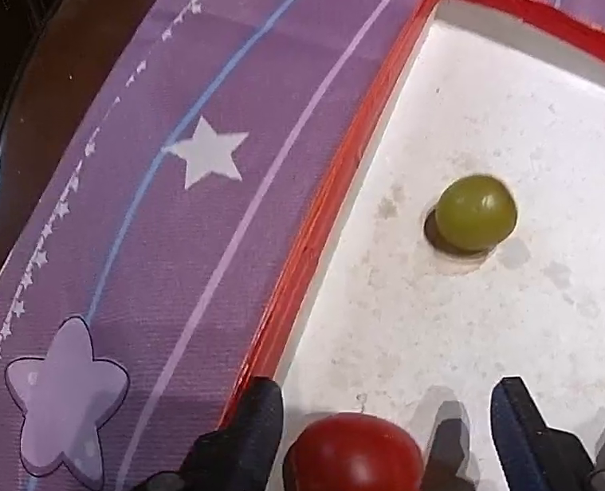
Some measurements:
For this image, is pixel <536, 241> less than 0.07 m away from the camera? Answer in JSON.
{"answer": false}
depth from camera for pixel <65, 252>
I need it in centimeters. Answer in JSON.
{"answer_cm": 17.8}
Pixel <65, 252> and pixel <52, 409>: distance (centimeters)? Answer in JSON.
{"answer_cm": 6.0}
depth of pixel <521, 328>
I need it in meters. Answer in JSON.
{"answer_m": 0.151}
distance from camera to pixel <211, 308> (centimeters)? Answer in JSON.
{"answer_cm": 15.7}
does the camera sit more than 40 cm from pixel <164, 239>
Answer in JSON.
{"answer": false}
